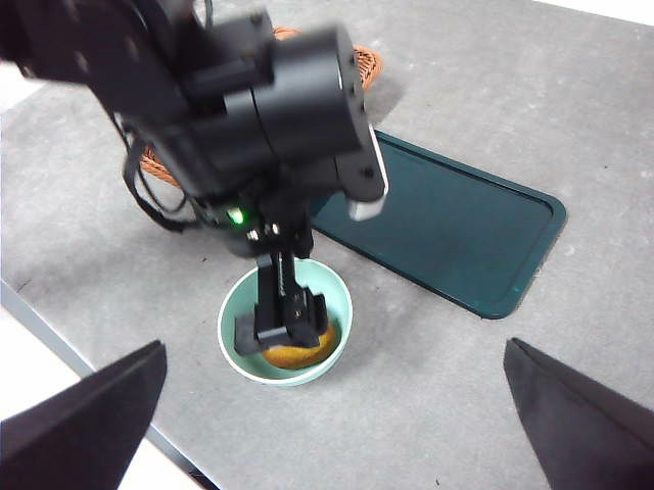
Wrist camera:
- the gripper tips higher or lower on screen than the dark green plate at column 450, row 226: lower
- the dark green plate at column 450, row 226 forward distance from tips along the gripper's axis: 36.3 cm
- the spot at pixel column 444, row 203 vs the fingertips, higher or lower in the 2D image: higher
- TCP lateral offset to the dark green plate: right by 12.3 cm
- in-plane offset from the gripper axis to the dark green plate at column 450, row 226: right by 12.3 cm; down by 8.9 cm
